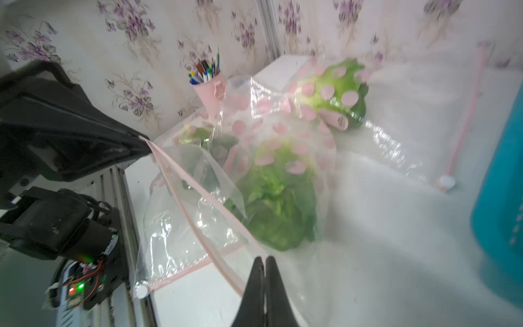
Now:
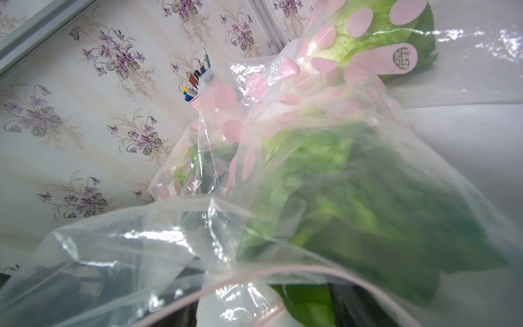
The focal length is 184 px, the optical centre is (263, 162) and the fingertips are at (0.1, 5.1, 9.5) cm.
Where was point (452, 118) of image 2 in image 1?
[356, 162]
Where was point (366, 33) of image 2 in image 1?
[329, 99]
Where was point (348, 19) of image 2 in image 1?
[322, 86]
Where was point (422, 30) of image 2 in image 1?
[353, 112]
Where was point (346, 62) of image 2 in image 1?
[315, 109]
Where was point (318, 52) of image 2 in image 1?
[302, 95]
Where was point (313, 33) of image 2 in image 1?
[301, 79]
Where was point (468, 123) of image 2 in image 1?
[361, 166]
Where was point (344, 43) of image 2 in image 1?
[317, 98]
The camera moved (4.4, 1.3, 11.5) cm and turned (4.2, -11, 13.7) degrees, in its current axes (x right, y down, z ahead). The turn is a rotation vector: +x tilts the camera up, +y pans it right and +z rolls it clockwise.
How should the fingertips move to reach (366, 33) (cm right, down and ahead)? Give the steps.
Same point in image 1: (329, 99)
Lens distortion: small
With the camera's turn undone = (329, 99) rotated by (-4.2, 11, -13.7) degrees = (353, 90)
Shift in y = 90 - 33 = 57 px
Pixels from centre = 90 - 162 = -72 px
Depth = (focal length * move down - pixels from centre * move ahead) / shift = (184 * 1.3 - (-72) * 11.5) / 57 = (239.2 - (-828)) / 57 = 1067.2 / 57 = 18.7 cm
Right of the camera ~ 10.5 cm
Down from the camera ~ -12.3 cm
From the fingertips = (right, down, depth) - fingertips = (10.5, -12.3, 18.7) - (0.1, 5.1, 9.5) = (10.4, -17.4, 9.2) cm
If I closed now, would that point be between the fingertips? no
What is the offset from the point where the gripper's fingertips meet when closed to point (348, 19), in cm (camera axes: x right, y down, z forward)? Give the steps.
Same point in image 1: (322, 86)
Lens distortion: small
With the camera's turn undone = (322, 86) rotated by (-4.2, 11, -13.7) degrees = (341, 80)
Shift in y = 80 - 19 = 61 px
Pixels from centre = 80 - 162 = -82 px
Depth = (focal length * move down - pixels from centre * move ahead) / shift = (184 * 1.3 - (-82) * 11.5) / 61 = (239.2 - (-943)) / 61 = 1182.2 / 61 = 19.4 cm
Right of the camera ~ 8.9 cm
Down from the camera ~ -14.1 cm
From the fingertips = (right, down, depth) - fingertips = (8.9, -14.1, 19.4) - (0.1, 5.1, 9.5) = (8.8, -19.2, 9.9) cm
If I closed now, would that point be between the fingertips? no
